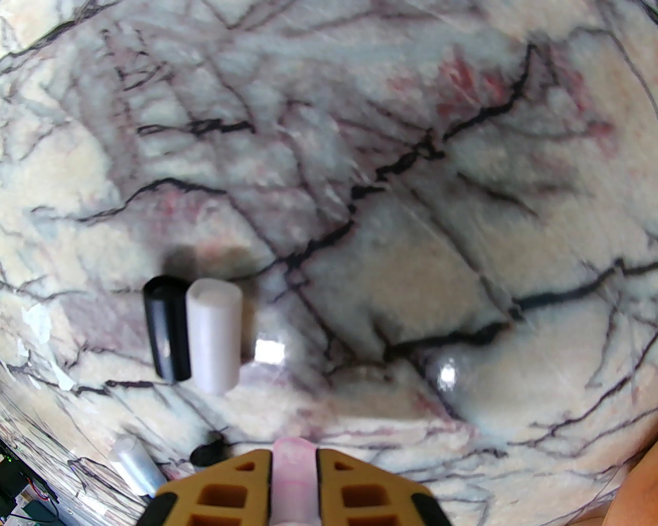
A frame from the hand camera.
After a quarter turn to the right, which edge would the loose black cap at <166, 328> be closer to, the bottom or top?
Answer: Top.
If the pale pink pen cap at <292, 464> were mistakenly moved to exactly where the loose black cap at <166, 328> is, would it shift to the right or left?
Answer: Left.
